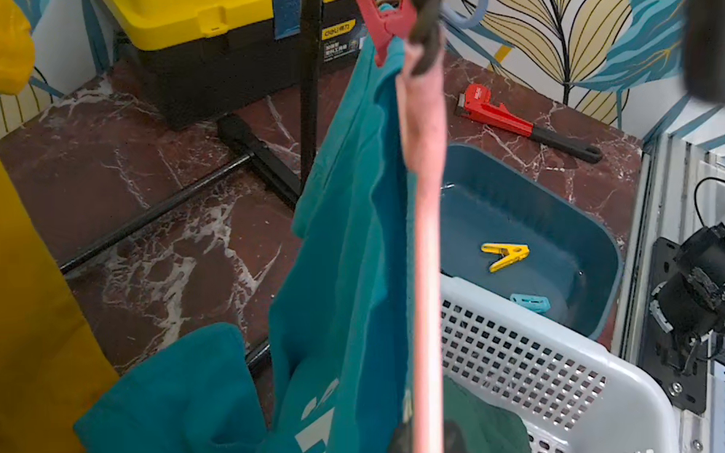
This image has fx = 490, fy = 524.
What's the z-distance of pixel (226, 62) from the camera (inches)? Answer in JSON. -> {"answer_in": 22.8}
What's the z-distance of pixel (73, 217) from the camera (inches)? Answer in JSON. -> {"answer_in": 21.7}
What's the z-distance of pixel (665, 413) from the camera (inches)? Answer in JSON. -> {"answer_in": 15.0}
